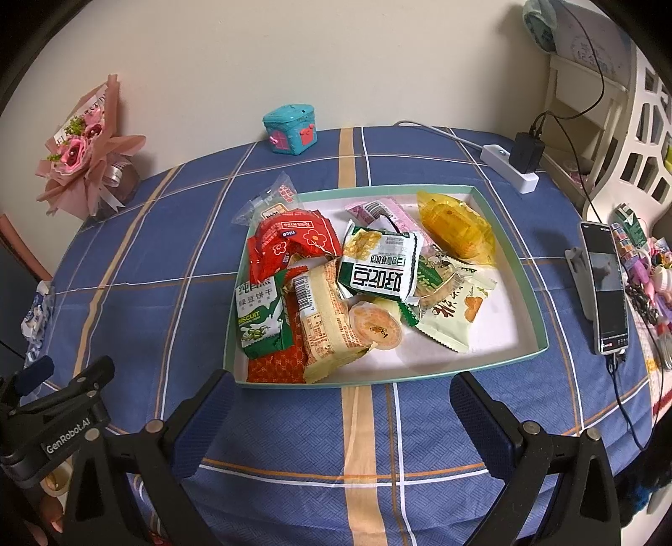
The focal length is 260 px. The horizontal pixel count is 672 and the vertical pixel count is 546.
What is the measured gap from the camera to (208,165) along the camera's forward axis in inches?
18.28

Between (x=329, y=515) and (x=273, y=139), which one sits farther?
(x=273, y=139)

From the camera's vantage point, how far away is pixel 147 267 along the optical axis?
31.9 cm

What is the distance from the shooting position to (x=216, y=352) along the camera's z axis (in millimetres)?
237

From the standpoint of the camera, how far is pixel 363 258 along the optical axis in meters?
0.20

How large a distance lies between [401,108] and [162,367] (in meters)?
0.62

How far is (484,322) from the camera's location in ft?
0.74

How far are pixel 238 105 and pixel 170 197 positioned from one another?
0.24 meters

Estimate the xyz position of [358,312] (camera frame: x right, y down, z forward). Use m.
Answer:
(0.014, 0.013, 0.206)

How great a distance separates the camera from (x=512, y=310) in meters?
0.23

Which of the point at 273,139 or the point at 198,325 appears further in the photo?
the point at 273,139

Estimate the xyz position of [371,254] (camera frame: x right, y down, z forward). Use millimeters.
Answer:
(25, -33, 203)

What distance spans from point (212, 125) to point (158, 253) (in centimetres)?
33.9

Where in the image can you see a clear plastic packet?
(269, 202)

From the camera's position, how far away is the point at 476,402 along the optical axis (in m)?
0.08

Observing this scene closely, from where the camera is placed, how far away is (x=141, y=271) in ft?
1.04

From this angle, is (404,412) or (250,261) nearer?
(404,412)

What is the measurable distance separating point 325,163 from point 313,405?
0.36m
